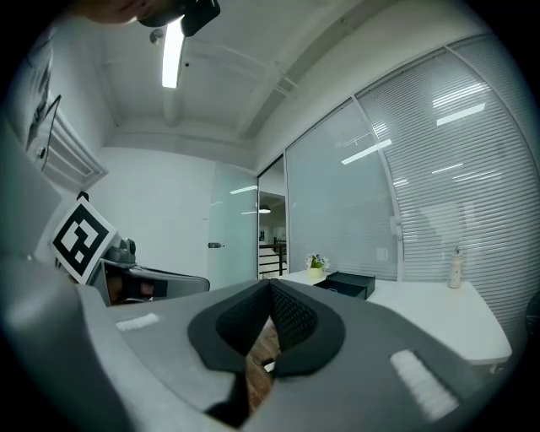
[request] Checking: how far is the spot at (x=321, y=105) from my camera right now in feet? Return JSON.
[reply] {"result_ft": 3.5}
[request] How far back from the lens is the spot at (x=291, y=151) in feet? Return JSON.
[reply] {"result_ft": 5.0}
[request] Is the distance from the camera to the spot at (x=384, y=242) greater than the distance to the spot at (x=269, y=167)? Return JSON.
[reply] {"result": false}
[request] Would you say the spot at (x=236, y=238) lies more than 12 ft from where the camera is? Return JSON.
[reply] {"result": false}
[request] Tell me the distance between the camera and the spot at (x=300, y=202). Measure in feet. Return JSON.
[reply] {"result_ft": 4.4}
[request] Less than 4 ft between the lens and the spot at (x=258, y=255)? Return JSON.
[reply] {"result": false}
